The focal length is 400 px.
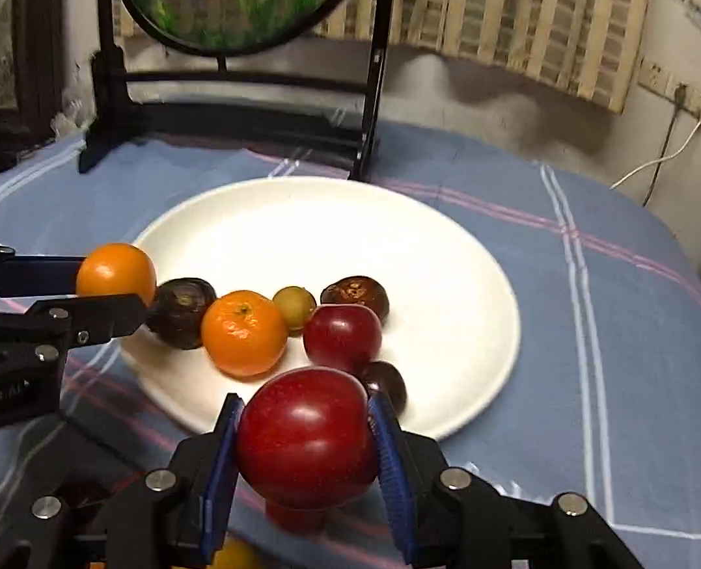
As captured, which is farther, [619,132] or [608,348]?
[619,132]

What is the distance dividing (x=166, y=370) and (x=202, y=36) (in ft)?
1.206

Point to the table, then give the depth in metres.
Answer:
(608, 399), 0.220 metres

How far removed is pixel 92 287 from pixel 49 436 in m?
0.102

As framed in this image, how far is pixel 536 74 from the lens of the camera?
2.278ft

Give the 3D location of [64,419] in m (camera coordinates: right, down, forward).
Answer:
(-0.159, 0.075, 0.174)

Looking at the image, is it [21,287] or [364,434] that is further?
[21,287]

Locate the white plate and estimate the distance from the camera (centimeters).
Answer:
(446,243), 30.4 centimeters

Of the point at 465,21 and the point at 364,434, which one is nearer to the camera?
the point at 364,434

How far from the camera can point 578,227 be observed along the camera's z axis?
374 millimetres

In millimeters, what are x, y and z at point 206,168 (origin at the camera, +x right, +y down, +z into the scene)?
(-155, -128, 403)

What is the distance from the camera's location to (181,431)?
0.182 meters

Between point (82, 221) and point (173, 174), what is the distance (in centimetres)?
11.2

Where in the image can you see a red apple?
(307,438)

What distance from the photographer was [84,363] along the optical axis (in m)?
0.204

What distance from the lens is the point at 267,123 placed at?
1.355 ft

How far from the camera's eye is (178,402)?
16.7 cm

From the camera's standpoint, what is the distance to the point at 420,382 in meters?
0.222

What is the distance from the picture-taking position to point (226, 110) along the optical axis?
0.415 metres

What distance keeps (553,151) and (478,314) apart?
34.75 inches
